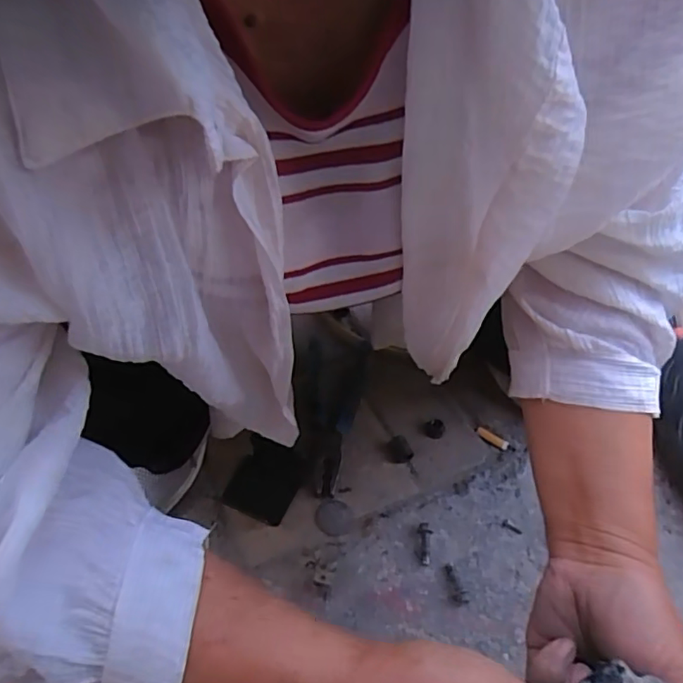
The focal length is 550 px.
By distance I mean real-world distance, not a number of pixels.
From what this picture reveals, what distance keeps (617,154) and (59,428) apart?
0.270 metres

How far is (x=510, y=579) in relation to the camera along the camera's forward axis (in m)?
0.516

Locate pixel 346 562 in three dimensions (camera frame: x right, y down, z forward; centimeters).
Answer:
(0.4, 21.1, 52.4)

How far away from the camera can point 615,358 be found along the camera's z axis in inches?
12.87

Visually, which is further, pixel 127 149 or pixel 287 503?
pixel 287 503

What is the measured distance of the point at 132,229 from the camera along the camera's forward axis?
0.213 metres

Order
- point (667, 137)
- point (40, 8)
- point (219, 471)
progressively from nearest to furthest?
1. point (40, 8)
2. point (667, 137)
3. point (219, 471)

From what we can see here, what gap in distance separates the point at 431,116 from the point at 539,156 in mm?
50

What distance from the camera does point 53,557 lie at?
0.715 feet

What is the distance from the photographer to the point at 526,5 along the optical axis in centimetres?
17.8

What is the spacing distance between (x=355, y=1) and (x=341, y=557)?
0.461 m

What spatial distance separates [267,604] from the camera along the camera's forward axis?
238 millimetres

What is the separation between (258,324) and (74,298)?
108 mm

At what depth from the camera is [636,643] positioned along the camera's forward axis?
27.3cm

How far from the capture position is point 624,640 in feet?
0.909

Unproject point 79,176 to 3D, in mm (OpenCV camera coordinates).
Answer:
(-92, -58, 194)

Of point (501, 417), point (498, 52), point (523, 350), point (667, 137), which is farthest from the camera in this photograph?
point (501, 417)

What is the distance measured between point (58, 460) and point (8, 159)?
12.9cm

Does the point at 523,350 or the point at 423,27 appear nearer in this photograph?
the point at 423,27

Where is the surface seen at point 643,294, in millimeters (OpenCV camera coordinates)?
(181, -28, 330)

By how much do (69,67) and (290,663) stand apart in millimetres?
229

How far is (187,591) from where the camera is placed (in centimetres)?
23.3

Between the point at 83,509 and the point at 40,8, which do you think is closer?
the point at 40,8
